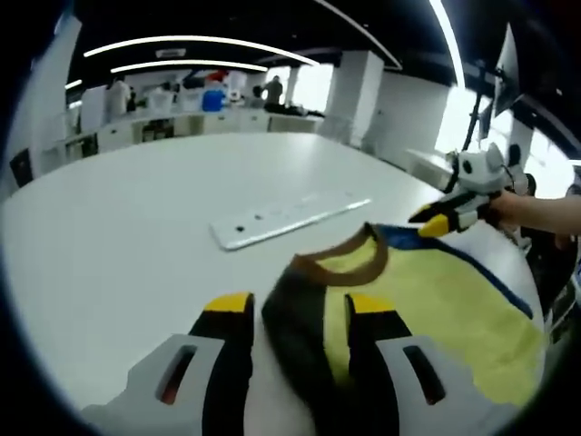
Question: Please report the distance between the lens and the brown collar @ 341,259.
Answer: 204 mm.

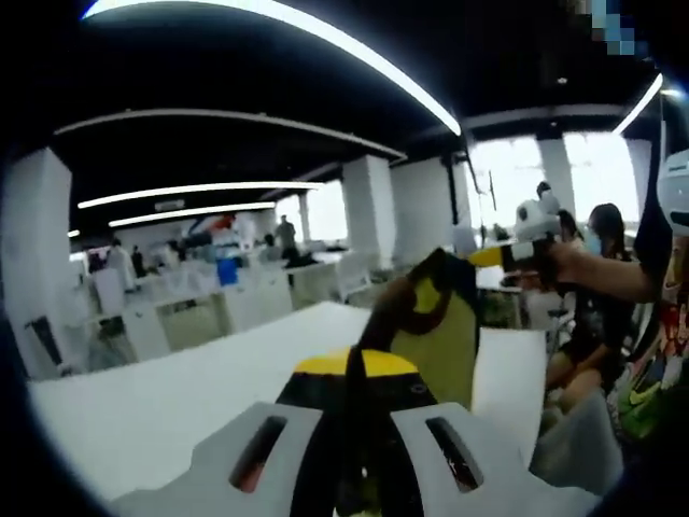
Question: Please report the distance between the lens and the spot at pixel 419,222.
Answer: 4994 mm.

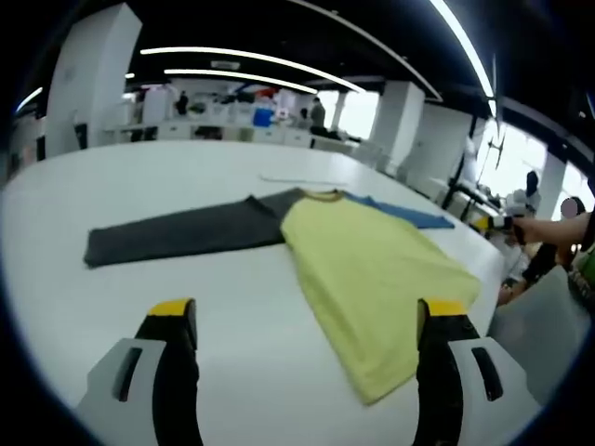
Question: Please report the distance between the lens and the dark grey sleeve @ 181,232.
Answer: 251 mm.

